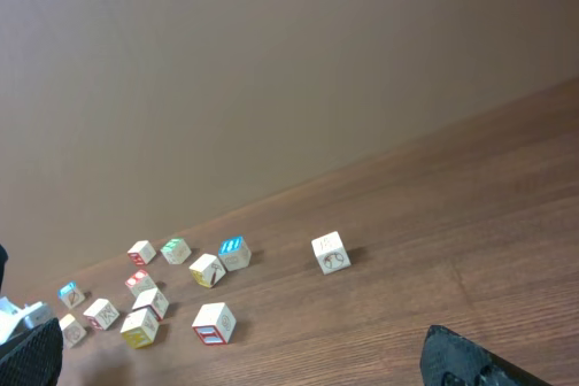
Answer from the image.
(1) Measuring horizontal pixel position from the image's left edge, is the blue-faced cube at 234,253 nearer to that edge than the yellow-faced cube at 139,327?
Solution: no
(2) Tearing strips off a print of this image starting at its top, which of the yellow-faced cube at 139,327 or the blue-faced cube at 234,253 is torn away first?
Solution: the blue-faced cube
